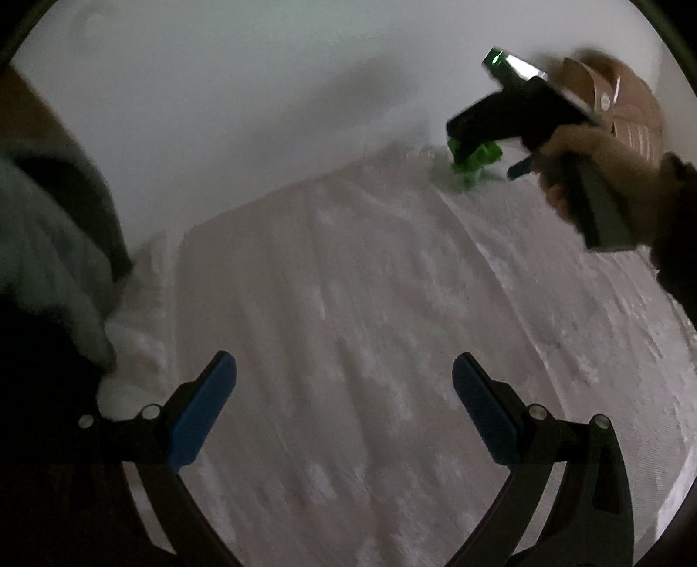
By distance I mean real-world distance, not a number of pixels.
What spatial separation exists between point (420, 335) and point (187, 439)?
167 mm

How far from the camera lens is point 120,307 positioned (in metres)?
0.232

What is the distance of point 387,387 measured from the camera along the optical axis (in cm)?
17.4

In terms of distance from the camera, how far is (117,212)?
0.726 ft

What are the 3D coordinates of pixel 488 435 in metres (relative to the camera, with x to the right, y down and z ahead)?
(0.050, 0.051, 0.072)

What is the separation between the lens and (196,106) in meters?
0.191

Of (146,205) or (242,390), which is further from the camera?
(146,205)

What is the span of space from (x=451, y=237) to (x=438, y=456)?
19.0cm

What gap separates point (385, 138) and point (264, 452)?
0.350 meters

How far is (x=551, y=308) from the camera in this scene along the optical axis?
0.607 ft

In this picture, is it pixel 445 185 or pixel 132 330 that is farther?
pixel 445 185

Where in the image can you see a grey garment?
(47,244)

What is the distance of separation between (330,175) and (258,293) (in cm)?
17.2

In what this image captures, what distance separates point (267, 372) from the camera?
189 mm

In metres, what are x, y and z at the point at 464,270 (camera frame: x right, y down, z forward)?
(0.105, -0.013, 0.217)

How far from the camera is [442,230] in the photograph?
244 millimetres

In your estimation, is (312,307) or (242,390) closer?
(242,390)

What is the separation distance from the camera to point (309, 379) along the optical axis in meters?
0.184
